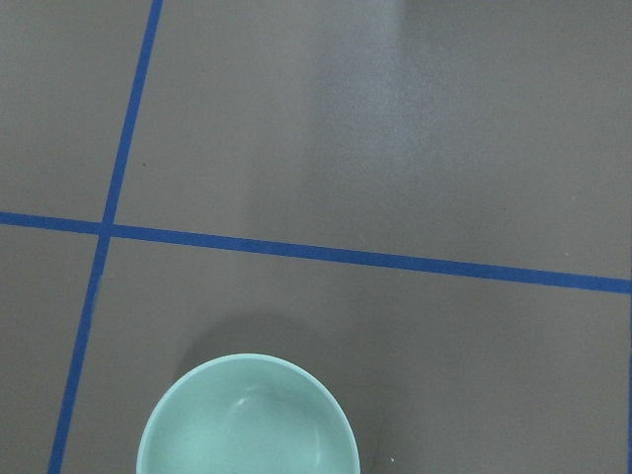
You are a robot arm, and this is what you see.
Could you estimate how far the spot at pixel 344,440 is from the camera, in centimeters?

28.3

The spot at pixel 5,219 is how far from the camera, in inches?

14.8

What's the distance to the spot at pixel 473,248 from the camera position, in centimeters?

33.7

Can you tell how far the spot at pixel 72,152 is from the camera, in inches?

15.0

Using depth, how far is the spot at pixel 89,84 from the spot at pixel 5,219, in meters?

0.133

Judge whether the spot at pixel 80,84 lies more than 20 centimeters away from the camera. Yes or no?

Yes

